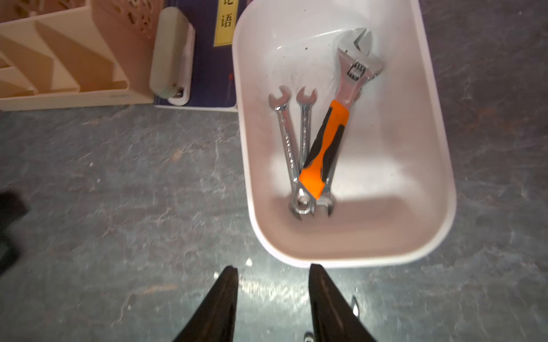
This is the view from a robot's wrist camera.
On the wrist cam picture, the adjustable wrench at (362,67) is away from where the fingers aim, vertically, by 8.7 centimetres up.
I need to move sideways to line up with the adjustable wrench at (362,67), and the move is 10.1 centimetres right.
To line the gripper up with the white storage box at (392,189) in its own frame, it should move 13.1 centimetres right and 2.4 centimetres down.
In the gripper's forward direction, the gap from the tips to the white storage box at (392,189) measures 11.6 centimetres.
